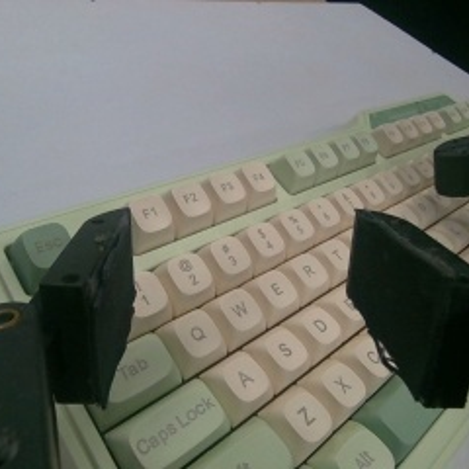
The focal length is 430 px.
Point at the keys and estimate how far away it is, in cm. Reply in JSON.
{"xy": [245, 327], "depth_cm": 14.0}
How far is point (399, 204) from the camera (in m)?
0.215
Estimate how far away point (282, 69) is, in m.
0.357
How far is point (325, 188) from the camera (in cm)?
20.7
